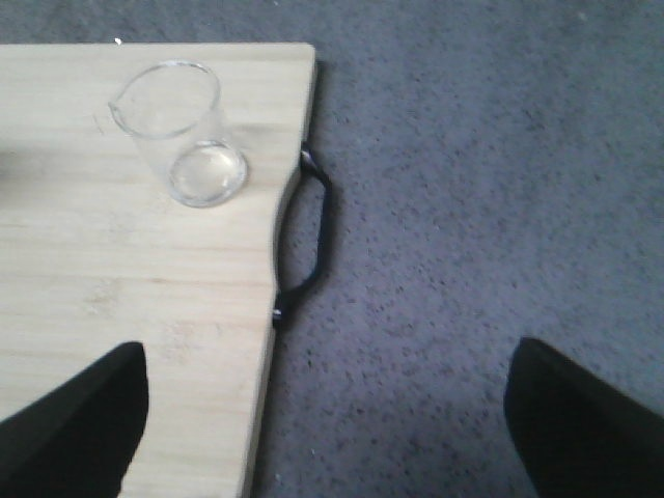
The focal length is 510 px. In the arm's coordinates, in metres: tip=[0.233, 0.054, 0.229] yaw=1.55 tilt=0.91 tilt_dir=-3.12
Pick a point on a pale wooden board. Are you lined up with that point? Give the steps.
Pale wooden board: at (109, 264)
Spot straight below the gripper: (357, 455)
Offset right in the image ≈ -0.118 m
Offset up in the image ≈ 0.091 m
Image right, in the arm's axes = (cos(yaw), sin(yaw)) = (cos(1.55), sin(1.55)) = (0.021, 1.000)
Image up, in the arm's axes = (-sin(yaw), cos(yaw)) = (-1.000, 0.021)
Move = offset right × image right + offset up × image up = -0.118 × (0.021, 1.000) + 0.091 × (-1.000, 0.021) = (-0.093, -0.116) m
New position = tip + move = (0.233, 0.054) + (-0.093, -0.116) = (0.140, -0.062) m
Distance to move = √((-0.093)² + (-0.116)²) = 0.149 m
Lined up (within 0.02 m)? 0.149 ≥ 0.02, so no
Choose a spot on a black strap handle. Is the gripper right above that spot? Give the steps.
Black strap handle: at (286, 300)
Spot straight below the gripper: (357, 455)
Offset right in the image ≈ -0.029 m
Offset up in the image ≈ 0.067 m
Image right, in the arm's axes = (cos(yaw), sin(yaw)) = (cos(1.55), sin(1.55)) = (0.021, 1.000)
Image up, in the arm's axes = (-sin(yaw), cos(yaw)) = (-1.000, 0.021)
Move = offset right × image right + offset up × image up = -0.029 × (0.021, 1.000) + 0.067 × (-1.000, 0.021) = (-0.068, -0.028) m
New position = tip + move = (0.233, 0.054) + (-0.068, -0.028) = (0.165, 0.026) m
Distance to move = √((-0.068)² + (-0.028)²) = 0.074 m
Lined up (within 0.02 m)? 0.074 ≥ 0.02, so no
